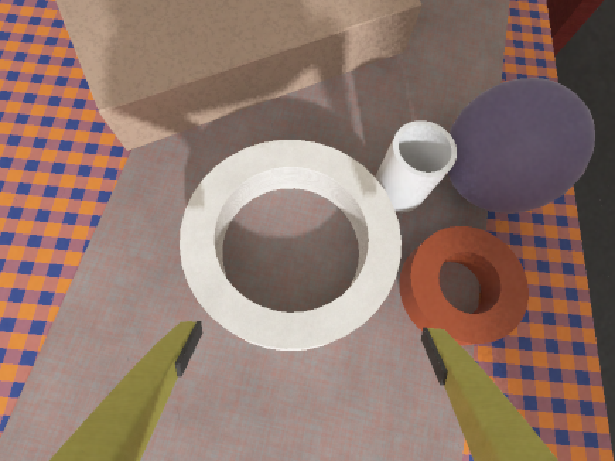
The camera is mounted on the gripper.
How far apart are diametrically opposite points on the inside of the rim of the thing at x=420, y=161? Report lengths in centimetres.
3
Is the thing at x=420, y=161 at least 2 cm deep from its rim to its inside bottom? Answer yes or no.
Yes
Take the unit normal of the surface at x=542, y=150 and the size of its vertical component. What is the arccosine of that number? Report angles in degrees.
37
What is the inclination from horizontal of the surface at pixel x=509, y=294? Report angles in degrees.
0
